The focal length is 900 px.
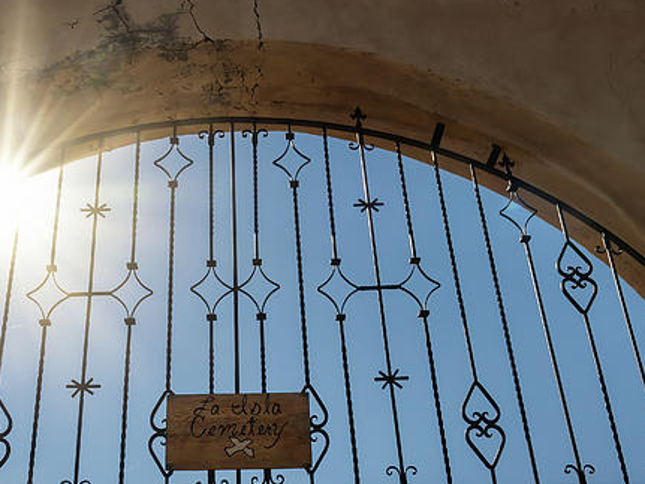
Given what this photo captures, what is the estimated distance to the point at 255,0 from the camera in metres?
3.87

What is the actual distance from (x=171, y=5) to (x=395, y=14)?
0.98 meters

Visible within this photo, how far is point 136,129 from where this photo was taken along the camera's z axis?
401 centimetres

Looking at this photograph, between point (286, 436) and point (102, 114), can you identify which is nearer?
point (286, 436)

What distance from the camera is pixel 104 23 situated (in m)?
3.74

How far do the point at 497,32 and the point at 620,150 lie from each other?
734 millimetres

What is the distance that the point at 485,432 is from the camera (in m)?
3.28

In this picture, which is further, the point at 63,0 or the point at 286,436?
the point at 63,0

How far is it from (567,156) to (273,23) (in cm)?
136

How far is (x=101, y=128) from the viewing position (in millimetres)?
3998

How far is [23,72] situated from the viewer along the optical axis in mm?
3607

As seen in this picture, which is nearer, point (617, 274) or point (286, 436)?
point (286, 436)

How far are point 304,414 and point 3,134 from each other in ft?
5.55

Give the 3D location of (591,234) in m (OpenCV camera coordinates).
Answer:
(1.15, -0.04, 4.00)

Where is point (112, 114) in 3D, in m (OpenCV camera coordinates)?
(-0.95, -0.58, 3.97)

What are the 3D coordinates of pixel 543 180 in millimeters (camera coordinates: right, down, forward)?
(955, -271, 3998)

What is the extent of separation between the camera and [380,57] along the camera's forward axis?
379 cm

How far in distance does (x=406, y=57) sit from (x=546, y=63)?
597 millimetres

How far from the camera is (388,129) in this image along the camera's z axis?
4128mm

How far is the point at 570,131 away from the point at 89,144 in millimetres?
2062

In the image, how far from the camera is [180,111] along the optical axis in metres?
4.08
